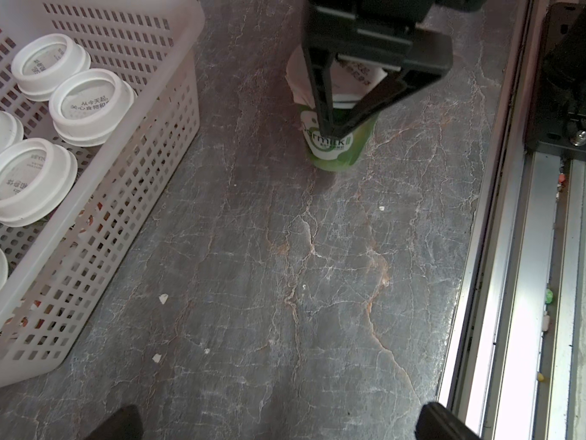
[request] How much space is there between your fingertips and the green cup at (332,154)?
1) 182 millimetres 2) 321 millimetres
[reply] 1
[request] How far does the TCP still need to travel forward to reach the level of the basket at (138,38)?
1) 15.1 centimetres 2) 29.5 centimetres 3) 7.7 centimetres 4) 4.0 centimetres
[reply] 2
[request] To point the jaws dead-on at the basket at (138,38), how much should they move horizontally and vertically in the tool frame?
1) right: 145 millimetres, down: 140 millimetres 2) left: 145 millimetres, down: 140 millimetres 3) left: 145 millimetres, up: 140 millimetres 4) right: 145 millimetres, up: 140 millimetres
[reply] 3
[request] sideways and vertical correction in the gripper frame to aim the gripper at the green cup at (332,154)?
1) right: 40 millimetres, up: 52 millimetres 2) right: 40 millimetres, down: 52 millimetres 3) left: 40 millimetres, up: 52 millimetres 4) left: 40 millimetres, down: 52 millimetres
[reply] 1
